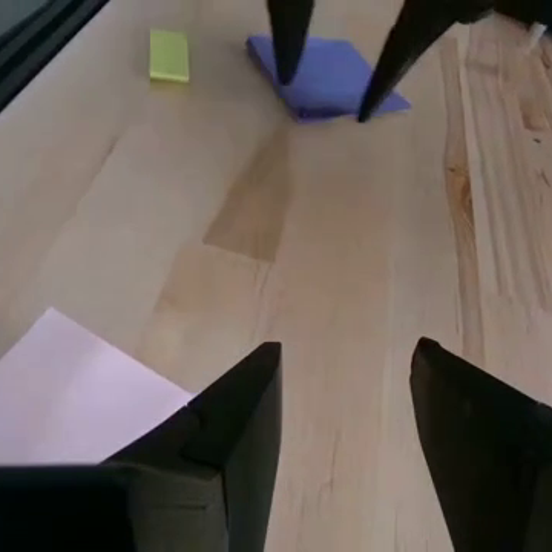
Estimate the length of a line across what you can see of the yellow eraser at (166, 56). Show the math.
True size ≈ 2.1 cm
Opposite edges: (149, 56), (187, 56)
Size in the image = 187 - 149 = 38 px
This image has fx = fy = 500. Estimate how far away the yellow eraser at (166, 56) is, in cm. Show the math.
Distance = focal length * true size / size in the image = 500 * 2.1 / 38 = 27.6 cm
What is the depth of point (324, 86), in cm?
28.6
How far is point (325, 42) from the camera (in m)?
0.319
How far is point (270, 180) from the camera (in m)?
0.241
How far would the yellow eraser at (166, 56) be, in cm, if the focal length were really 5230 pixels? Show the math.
Distance = focal length * true size / size in the image = 5230 * 2.1 / 38 = 289.0 cm
